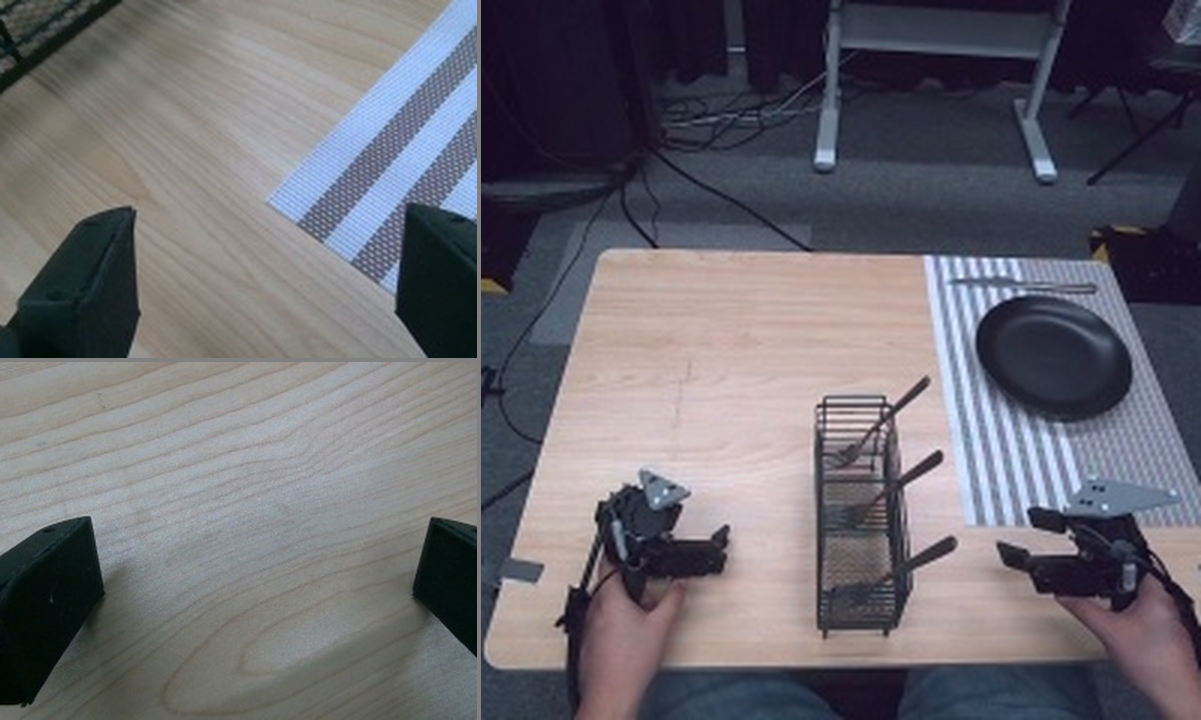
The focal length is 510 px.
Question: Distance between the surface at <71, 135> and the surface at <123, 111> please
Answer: 0.9 in

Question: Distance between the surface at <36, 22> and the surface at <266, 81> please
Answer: 4.4 in

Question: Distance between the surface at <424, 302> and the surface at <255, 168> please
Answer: 4.3 in

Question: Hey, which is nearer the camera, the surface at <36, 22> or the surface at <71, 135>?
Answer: the surface at <71, 135>

